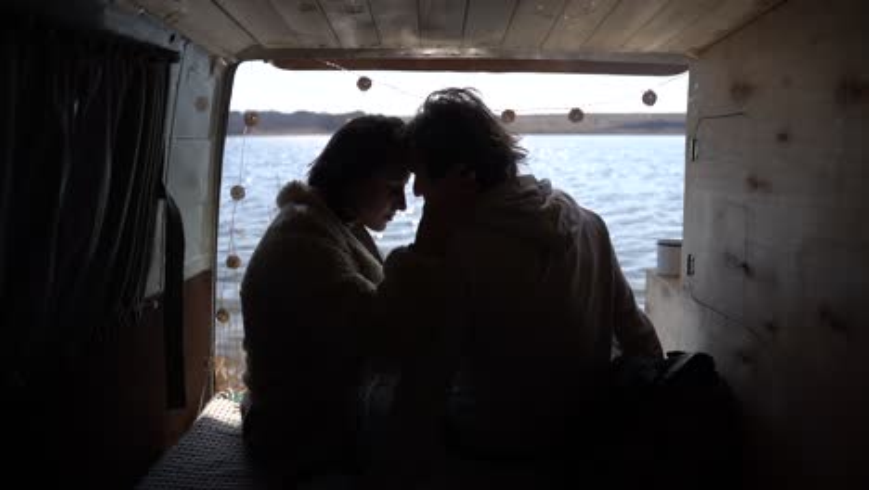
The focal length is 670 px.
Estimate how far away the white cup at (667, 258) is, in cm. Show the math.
Edge pixels: (669, 238), (668, 276)
True span ≈ 15.8 cm
Span in the image = √((669 − 668)² + (276 − 238)²) = 38 px
Depth = focal length × true span / span in the image = 670 × 15.8 / 38 = 278.6 cm
